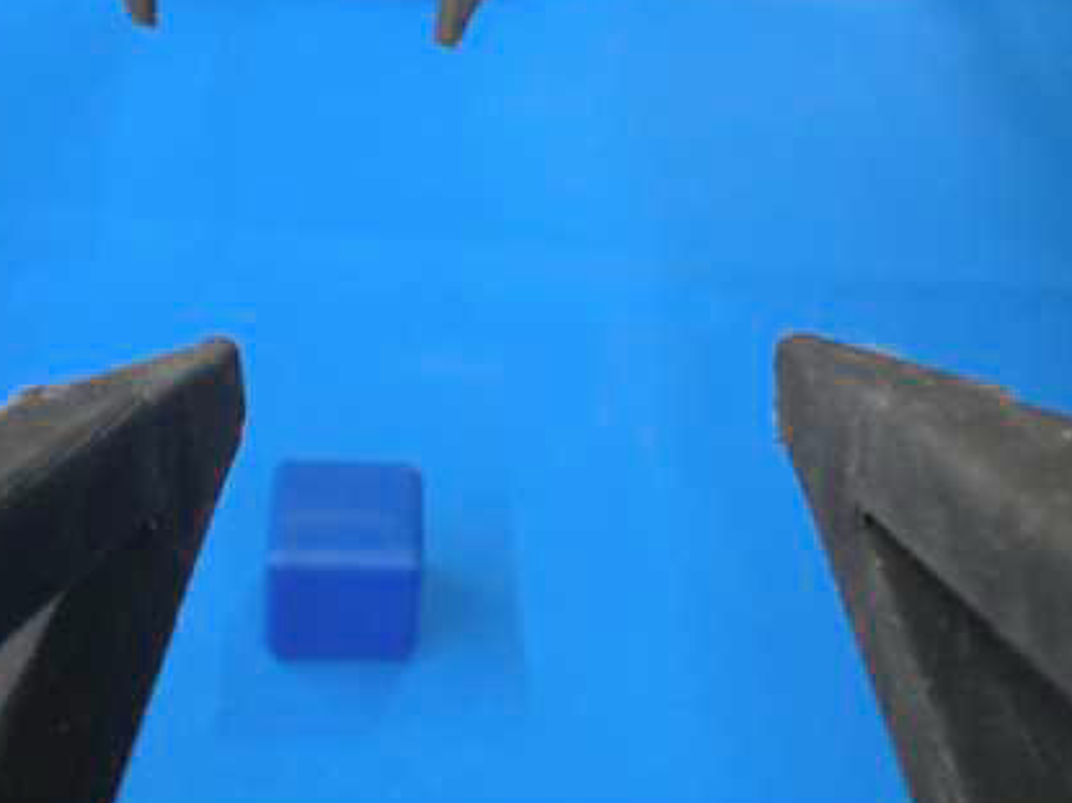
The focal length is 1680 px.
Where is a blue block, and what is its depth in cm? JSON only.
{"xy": [347, 525], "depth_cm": 42.2}
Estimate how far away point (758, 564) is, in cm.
47.9
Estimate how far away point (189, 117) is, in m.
0.607
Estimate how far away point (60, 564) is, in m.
0.117
